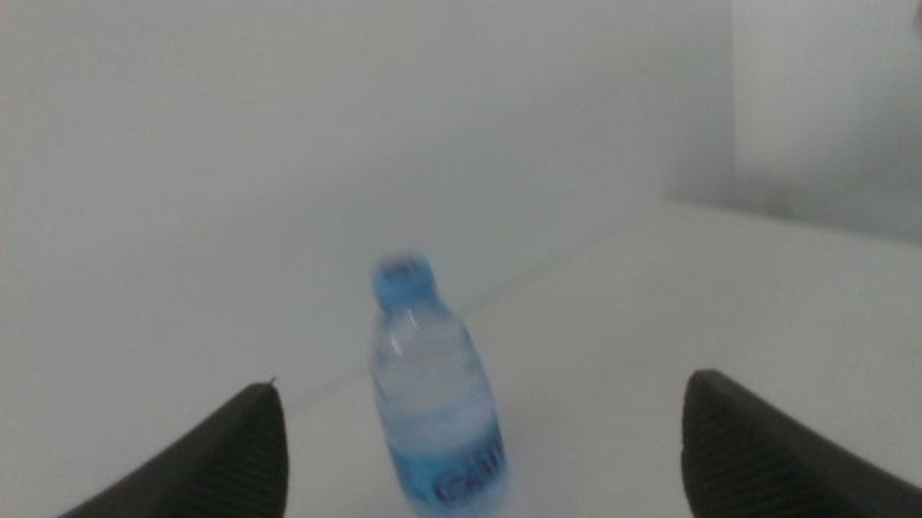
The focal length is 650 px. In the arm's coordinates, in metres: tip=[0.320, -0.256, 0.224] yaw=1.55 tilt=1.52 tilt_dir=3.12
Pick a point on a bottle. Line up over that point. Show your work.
Bottle: pixel (434, 396)
Going straight down, the gripper lands: below the image
Offset right in the image: about -0.038 m
Offset up in the image: about 0.182 m
Image right, in the arm's axes = (cos(yaw), sin(yaw)) = (cos(1.55), sin(1.55)) = (0.021, 1.000)
Image up, in the arm's axes = (-sin(yaw), cos(yaw)) = (-1.000, 0.021)
Move = offset right * image right + offset up * image up = -0.038 * (0.021, 1.000) + 0.182 * (-1.000, 0.021) = (-0.183, -0.034) m
Goal = tip + move = (0.320, -0.256) + (-0.183, -0.034) = (0.137, -0.290) m
Distance to move = sqrt((-0.183)^2 + (-0.034)^2) = 0.186 m
Lined up before moving (within 0.02 m)? 0.186 >= 0.02, so no
